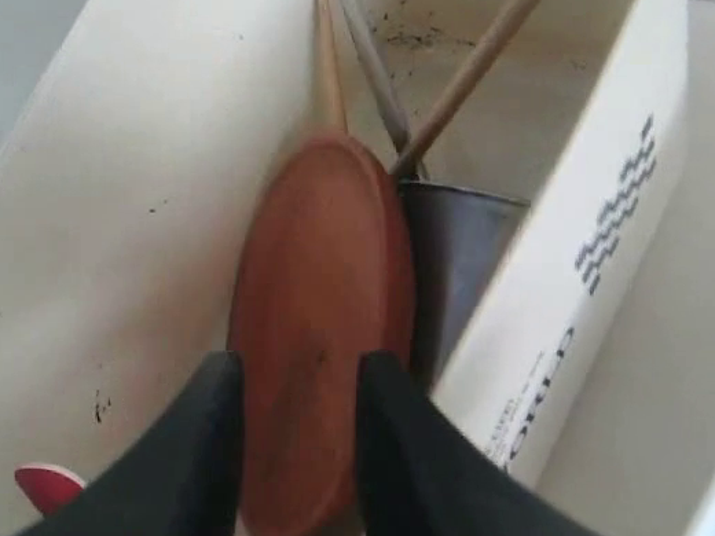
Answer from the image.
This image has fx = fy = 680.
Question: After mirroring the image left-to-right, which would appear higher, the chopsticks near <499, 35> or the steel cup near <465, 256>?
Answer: the chopsticks

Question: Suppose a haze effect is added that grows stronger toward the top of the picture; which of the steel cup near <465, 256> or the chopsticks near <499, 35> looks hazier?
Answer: the chopsticks

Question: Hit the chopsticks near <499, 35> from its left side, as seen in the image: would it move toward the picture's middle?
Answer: no

